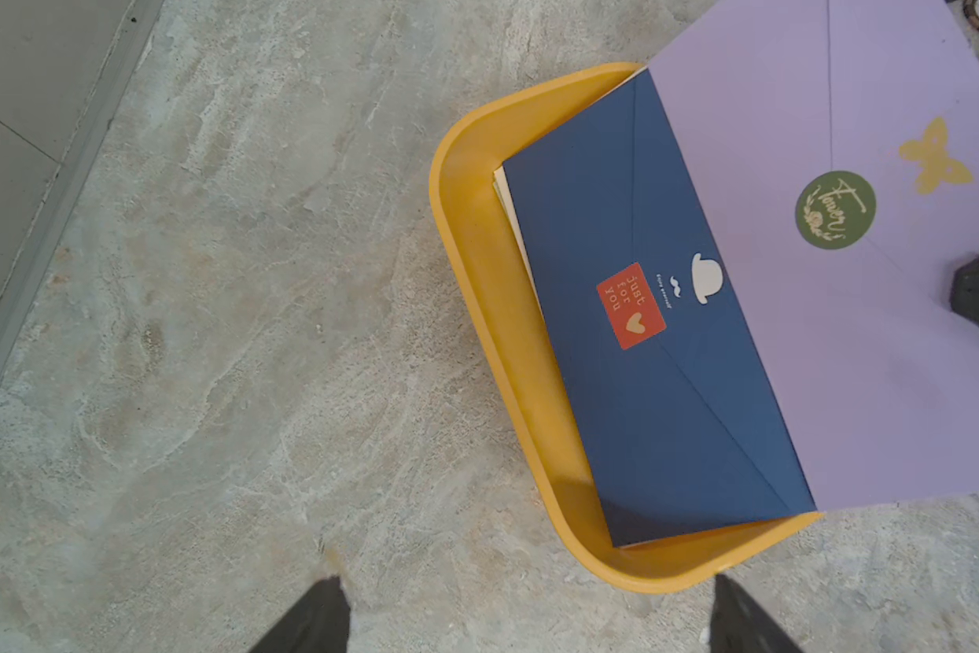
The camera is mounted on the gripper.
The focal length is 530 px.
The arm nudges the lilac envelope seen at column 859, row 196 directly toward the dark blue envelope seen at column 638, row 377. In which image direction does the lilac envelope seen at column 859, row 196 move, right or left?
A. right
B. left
B

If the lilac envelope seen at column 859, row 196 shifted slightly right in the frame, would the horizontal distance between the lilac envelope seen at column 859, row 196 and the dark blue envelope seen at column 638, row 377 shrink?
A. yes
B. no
B

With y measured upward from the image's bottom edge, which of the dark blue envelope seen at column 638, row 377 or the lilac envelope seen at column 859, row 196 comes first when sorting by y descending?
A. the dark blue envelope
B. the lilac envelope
B

